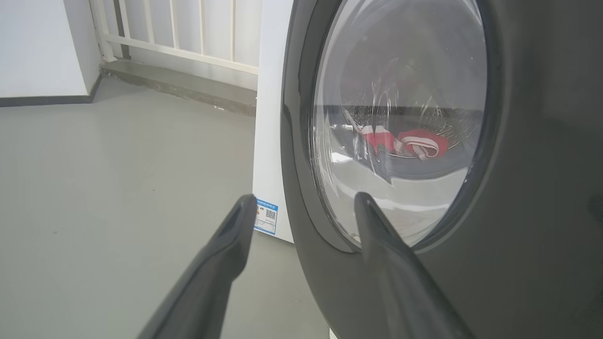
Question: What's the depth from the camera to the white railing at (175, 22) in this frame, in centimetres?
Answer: 108.7 cm.

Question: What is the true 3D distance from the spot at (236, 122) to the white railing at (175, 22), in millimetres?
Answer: 521 mm.

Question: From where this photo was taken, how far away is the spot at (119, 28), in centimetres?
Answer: 118.1 cm.

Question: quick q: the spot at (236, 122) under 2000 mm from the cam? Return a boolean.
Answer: True

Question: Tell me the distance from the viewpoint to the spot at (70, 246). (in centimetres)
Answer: 61.9 cm.

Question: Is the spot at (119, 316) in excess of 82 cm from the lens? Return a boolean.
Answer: False

